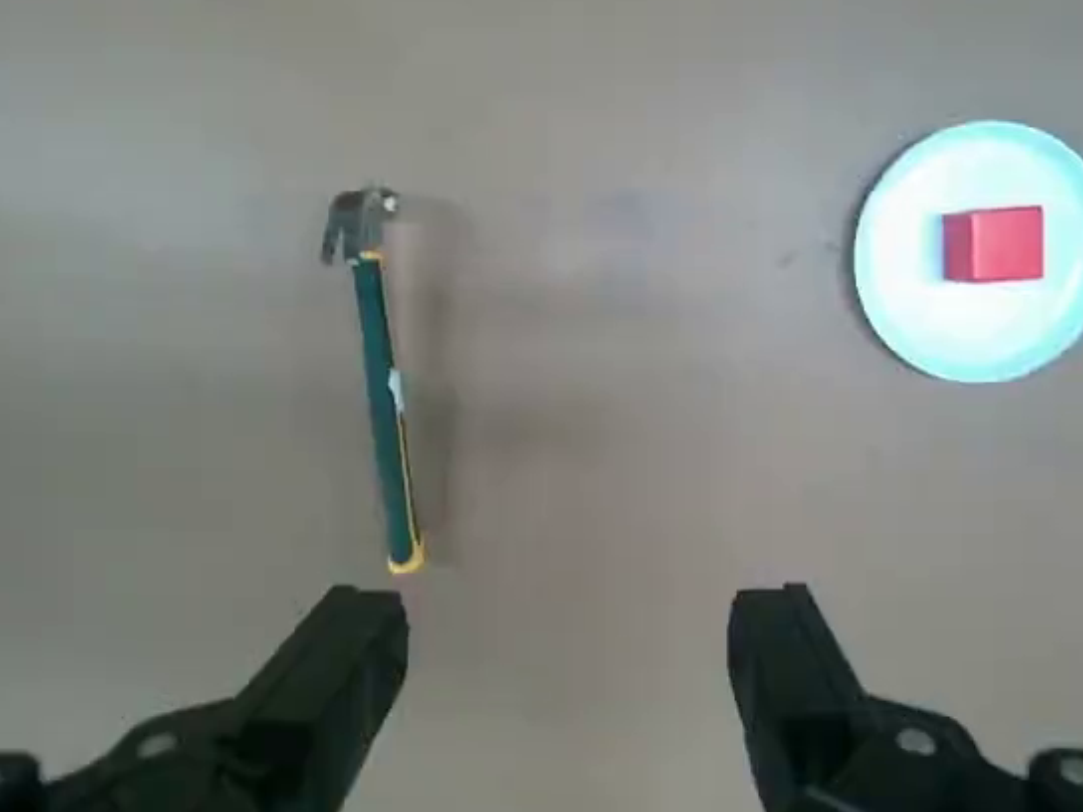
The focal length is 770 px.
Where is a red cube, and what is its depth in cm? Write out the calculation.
Position in the image: (994, 241)
Opposite edges: (992, 209), (994, 280)
Apparent span = √((994 - 992)² + (280 - 209)²) = 71 px
Physical span ≈ 4.8 cm
Distance = focal length × physical span / apparent span = 770 × 4.8 / 71 = 52.1 cm
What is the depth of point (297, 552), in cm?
60.2
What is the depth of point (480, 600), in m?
0.604
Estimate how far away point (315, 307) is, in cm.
57.5
